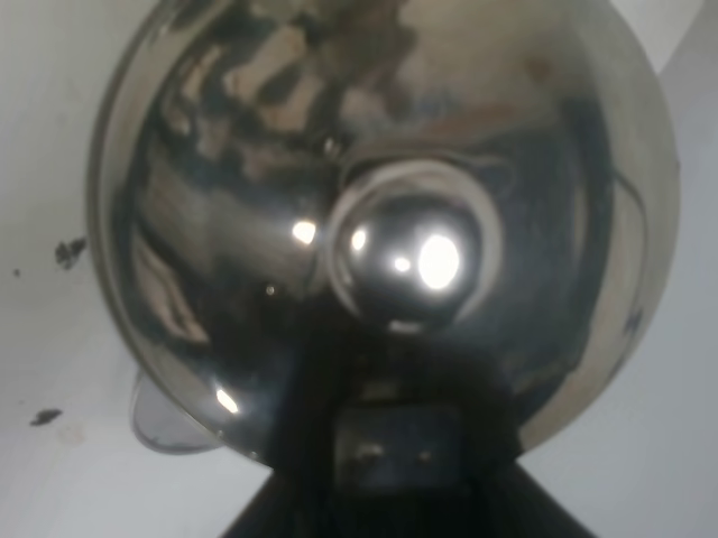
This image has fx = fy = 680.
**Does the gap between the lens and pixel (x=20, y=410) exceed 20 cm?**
Yes

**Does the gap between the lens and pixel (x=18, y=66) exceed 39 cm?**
No

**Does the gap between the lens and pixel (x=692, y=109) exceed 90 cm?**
No

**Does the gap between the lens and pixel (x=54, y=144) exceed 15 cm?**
Yes

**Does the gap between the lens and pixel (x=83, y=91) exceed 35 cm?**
No

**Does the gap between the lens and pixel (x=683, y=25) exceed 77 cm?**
No

